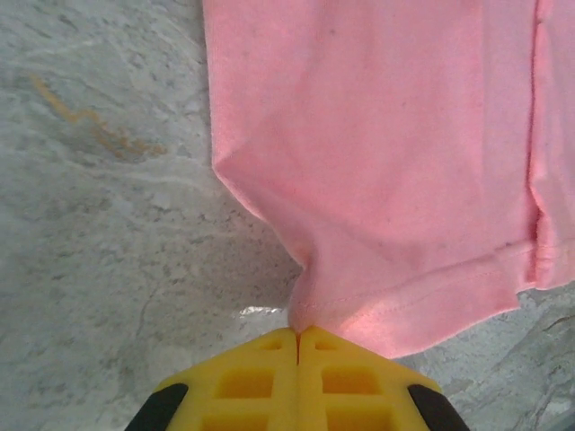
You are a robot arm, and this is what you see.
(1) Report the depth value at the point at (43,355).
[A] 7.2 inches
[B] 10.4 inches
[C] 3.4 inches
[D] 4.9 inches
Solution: [C]
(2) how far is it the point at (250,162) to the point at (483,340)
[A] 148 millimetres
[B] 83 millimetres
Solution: [A]
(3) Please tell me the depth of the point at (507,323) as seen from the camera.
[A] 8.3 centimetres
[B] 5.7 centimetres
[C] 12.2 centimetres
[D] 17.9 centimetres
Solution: [D]
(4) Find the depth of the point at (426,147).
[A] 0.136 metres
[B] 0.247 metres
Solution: [A]
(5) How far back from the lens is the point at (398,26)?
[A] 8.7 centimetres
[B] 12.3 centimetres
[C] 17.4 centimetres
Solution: [B]
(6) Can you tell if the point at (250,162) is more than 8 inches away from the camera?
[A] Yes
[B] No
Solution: [B]
